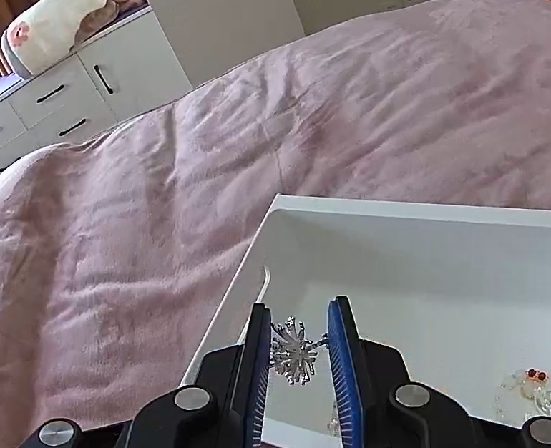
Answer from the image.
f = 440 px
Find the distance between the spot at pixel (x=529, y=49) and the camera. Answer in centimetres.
about 50.8 cm
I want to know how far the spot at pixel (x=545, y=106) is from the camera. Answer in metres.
about 0.432 m
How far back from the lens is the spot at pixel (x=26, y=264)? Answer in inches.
about 21.2 in
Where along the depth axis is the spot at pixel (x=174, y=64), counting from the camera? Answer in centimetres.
about 149.9 cm
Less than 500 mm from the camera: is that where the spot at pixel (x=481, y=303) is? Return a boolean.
true
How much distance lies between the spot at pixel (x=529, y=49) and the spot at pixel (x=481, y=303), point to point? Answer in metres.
about 0.405 m
